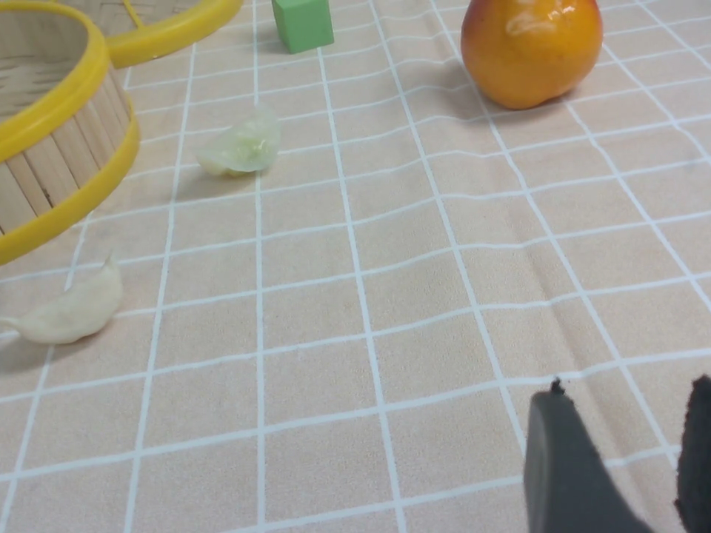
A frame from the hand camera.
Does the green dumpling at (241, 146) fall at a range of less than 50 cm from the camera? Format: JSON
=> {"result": true}
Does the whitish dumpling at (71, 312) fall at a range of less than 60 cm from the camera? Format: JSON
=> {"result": true}
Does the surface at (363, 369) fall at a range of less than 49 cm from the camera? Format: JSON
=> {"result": true}
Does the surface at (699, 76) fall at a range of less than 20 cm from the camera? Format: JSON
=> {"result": false}
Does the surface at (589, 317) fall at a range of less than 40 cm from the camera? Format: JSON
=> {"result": true}
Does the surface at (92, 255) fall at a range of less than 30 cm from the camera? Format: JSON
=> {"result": false}
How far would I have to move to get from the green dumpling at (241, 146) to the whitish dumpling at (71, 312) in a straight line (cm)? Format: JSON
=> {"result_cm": 14.4}
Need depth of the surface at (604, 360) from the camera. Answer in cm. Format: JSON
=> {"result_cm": 26.4}
